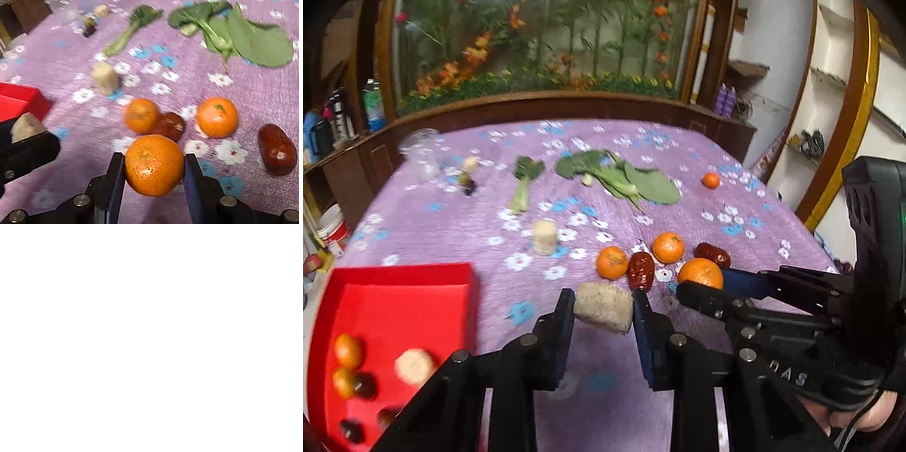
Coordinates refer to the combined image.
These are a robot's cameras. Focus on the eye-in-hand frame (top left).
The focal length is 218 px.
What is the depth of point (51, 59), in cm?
35.9
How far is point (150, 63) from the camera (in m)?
0.279
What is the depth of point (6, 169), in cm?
8.6
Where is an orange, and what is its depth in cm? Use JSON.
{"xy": [154, 165], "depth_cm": 10.5}
